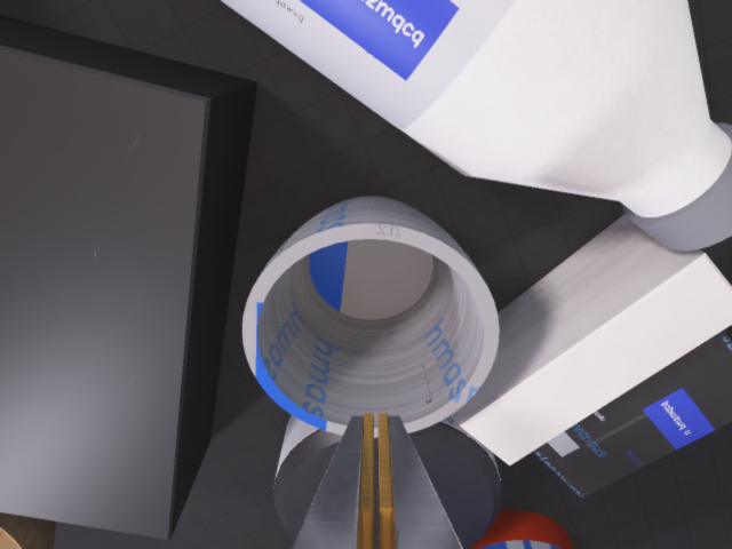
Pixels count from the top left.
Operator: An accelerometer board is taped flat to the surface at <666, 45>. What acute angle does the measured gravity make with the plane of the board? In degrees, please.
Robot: 55 deg.
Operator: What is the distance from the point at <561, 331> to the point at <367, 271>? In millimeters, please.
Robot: 64 millimetres.
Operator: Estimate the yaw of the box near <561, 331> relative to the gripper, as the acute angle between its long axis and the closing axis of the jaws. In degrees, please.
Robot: 45 deg.
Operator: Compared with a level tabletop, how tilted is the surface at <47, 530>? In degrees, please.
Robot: 74 deg.
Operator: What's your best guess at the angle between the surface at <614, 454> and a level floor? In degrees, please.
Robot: 0 deg.
